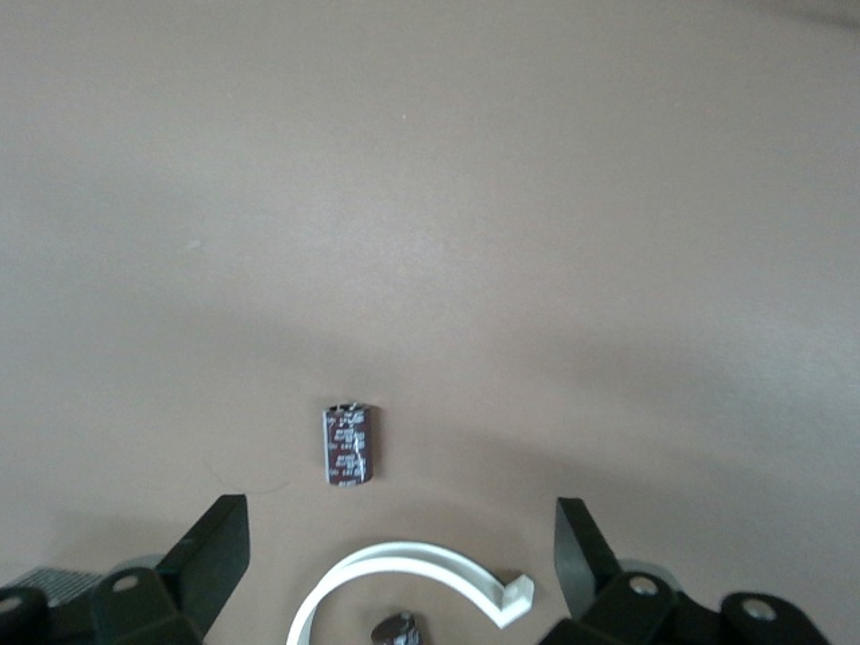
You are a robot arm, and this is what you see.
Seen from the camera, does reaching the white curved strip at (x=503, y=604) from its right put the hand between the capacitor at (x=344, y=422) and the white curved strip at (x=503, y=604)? No
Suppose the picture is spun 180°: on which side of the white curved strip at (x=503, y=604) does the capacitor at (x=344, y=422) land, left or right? Right
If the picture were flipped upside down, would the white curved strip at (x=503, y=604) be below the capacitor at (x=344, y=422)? No
